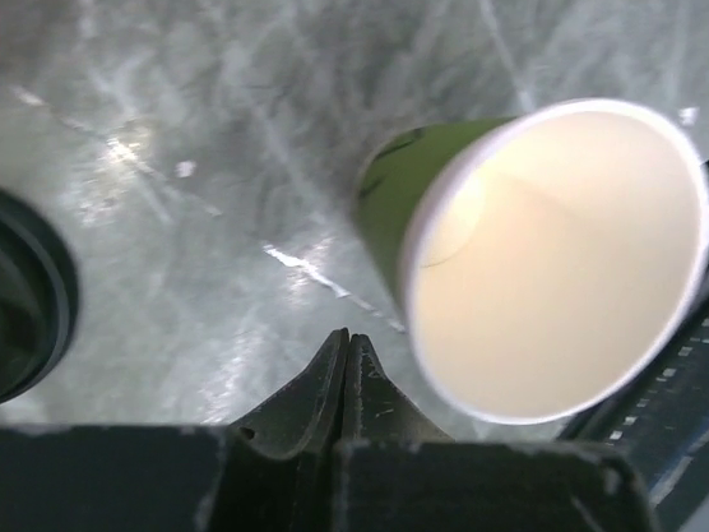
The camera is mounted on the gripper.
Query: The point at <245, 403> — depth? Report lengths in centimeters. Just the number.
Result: 23.8
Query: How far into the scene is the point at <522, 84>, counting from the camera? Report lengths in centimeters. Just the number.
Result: 22.3
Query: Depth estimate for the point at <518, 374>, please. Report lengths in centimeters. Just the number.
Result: 15.3
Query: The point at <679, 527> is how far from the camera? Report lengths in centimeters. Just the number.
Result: 34.7
